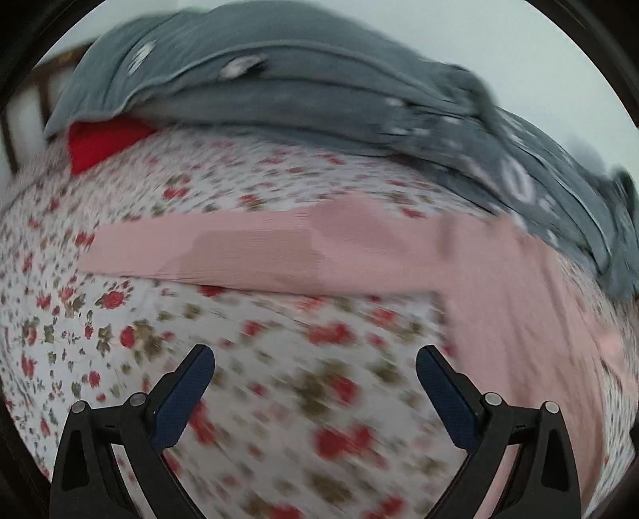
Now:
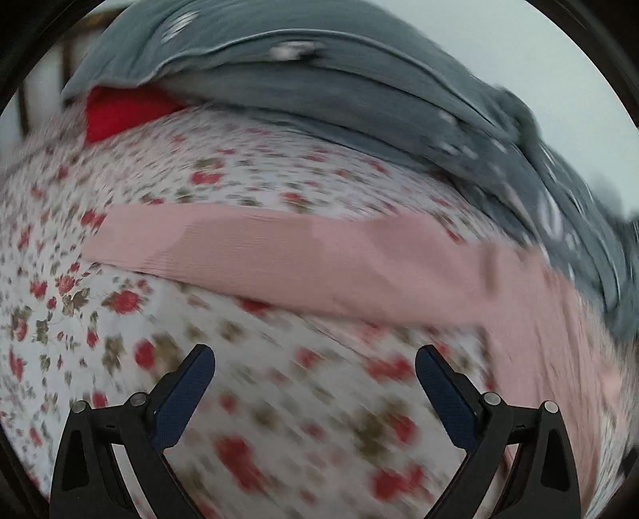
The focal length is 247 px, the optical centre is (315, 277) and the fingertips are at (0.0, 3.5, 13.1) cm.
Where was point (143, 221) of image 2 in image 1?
[125, 236]
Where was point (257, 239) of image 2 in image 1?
[216, 238]
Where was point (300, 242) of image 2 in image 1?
[251, 234]
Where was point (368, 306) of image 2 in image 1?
[308, 282]
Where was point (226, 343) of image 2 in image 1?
[189, 322]
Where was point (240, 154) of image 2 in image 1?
[205, 168]
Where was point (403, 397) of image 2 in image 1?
[343, 359]
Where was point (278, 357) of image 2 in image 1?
[229, 330]
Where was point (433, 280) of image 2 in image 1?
[379, 254]
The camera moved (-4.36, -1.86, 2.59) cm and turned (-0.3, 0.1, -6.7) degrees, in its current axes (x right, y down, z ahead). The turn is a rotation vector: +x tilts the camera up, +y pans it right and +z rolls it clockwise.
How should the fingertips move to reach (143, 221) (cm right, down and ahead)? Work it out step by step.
Same point in image 1: (125, 236)
Lens distortion: too large to triangulate
Estimated depth: about 18.1 cm
Right of the camera: about -15.7 cm
Down from the camera: about -5.1 cm
From the fingertips = (right, down, depth) - fingertips = (-15.7, -5.1, 18.1) - (0.0, 3.5, 13.1) = (-15.7, -8.6, 5.0) cm
Between the fingers? no
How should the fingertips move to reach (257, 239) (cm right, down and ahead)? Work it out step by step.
Same point in image 1: (216, 238)
Lens distortion: too large to triangulate
Estimated depth: about 19.6 cm
Right of the camera = (x - centre x) * depth / focal length = (257 - 315) * 19.6 / 247 = -4.6 cm
Down from the camera = (y - centre y) * depth / focal length = (239 - 277) * 19.6 / 247 = -3.0 cm
From the fingertips = (right, down, depth) - fingertips = (-4.6, -3.0, 19.6) - (0.0, 3.5, 13.1) = (-4.6, -6.5, 6.5) cm
Between the fingers? no
